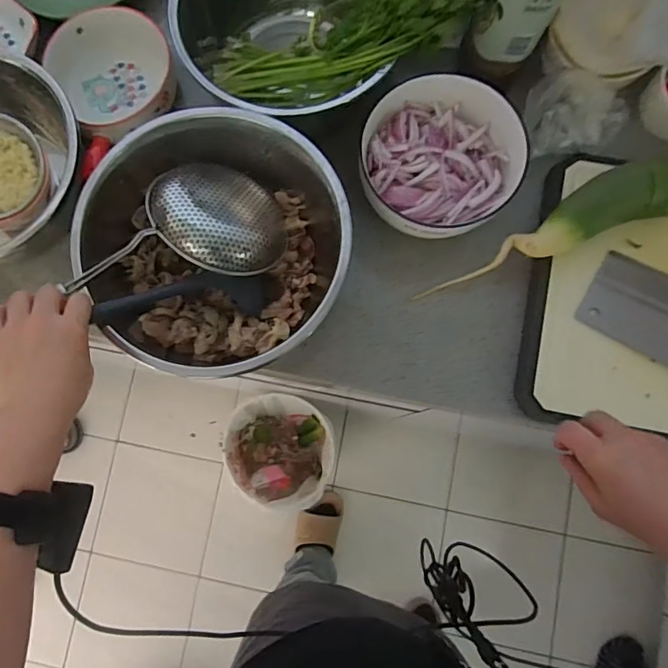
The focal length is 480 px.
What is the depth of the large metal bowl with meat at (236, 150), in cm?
51.8
